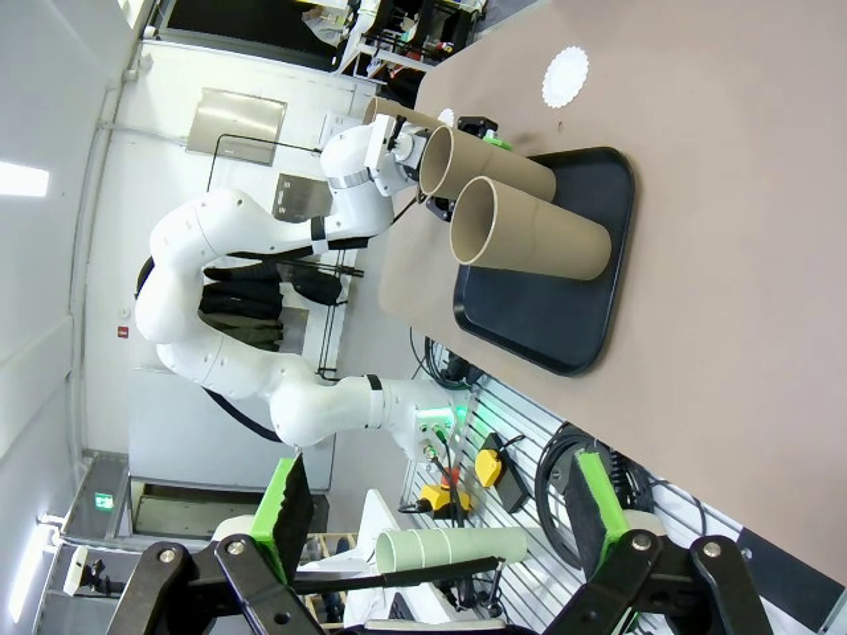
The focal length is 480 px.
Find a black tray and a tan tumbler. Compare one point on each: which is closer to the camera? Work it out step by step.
Black tray: pixel (551, 320), depth ≈ 57.0 cm
Tan tumbler: pixel (504, 228), depth ≈ 41.4 cm
Comparison: 41.4 < 57.0
Closer: tan tumbler
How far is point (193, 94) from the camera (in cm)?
357.6
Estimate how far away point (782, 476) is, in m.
0.282
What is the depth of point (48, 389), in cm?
287.5
